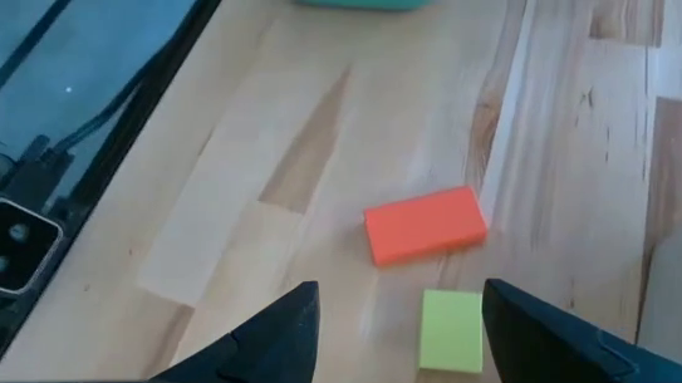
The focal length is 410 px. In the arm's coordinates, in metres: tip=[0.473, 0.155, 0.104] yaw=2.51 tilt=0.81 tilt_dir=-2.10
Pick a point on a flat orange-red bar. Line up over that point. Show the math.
Flat orange-red bar: pixel (425, 226)
Where the gripper would land: (410, 354)
Gap right in the image ≈ 0.010 m
Gap up in the image ≈ 0.062 m
Image right, in the arm's axes = (cos(yaw), sin(yaw)) = (cos(2.51), sin(2.51)) = (-0.807, 0.590)
Image up, in the arm's axes = (-sin(yaw), cos(yaw)) = (-0.590, -0.807)
Move = gap right * image right + gap up * image up = 0.010 * (-0.807, 0.590) + 0.062 * (-0.590, -0.807) = (-0.045, -0.044) m
Target = tip + move = (0.473, 0.155) + (-0.045, -0.044) = (0.428, 0.111) m
Length of the move = sqrt((-0.045)^2 + (-0.044)^2) = 0.063 m
Lined up before the move (within 0.02 m)? 0.063 >= 0.02, so no
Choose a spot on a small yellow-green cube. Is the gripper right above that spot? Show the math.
Small yellow-green cube: pixel (450, 329)
Where the gripper would land: (410, 354)
Gap right in the image ≈ 0.019 m
Gap up in the image ≈ 0.009 m
Image right, in the arm's axes = (cos(yaw), sin(yaw)) = (cos(2.51), sin(2.51)) = (-0.807, 0.590)
Image up, in the arm's axes = (-sin(yaw), cos(yaw)) = (-0.590, -0.807)
Move = gap right * image right + gap up * image up = 0.019 * (-0.807, 0.590) + 0.009 * (-0.590, -0.807) = (-0.021, 0.004) m
Target = tip + move = (0.473, 0.155) + (-0.021, 0.004) = (0.452, 0.159) m
Length of the move = sqrt((-0.021)^2 + 0.004^2) = 0.021 m
Lined up (within 0.02 m)? 0.021 >= 0.02, so no
